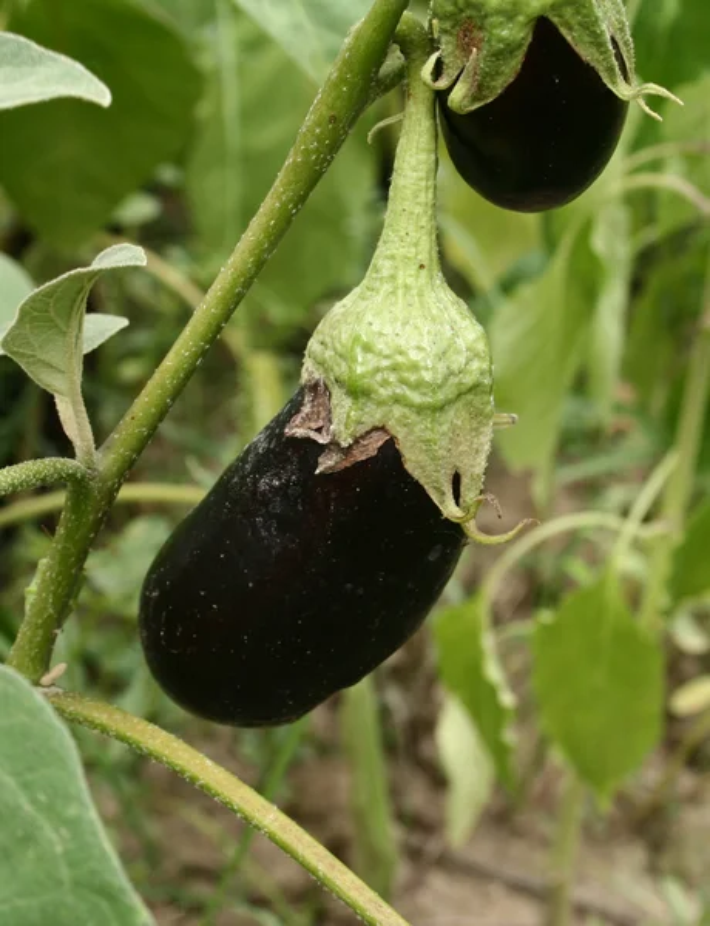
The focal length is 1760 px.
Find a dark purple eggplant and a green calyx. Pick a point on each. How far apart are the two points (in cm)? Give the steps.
Dark purple eggplant: pixel (292, 579), depth ≈ 47.5 cm
Green calyx: pixel (408, 337), depth ≈ 46.4 cm
Gap in the image plane ≈ 7.1 cm
Depth gap = 47.5 − 46.4 = 1.1 cm
Distance = √(gap in the image plane² + depth gap²) = √(7.1² + 1.1²) = 7.2 cm
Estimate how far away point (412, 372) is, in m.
0.46
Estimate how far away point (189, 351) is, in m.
0.47
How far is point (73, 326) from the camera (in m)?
0.47
